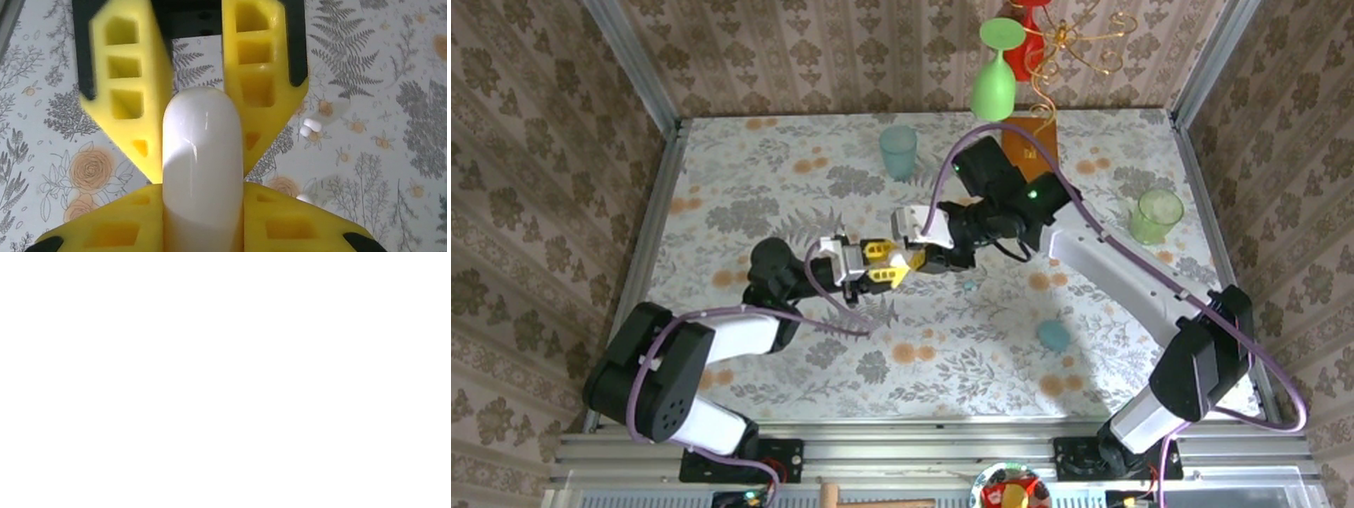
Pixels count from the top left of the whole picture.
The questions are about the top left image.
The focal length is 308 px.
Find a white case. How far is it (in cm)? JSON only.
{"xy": [201, 132], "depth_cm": 7.6}
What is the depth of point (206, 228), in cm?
7.1
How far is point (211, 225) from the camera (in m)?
0.072
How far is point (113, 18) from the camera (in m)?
0.100
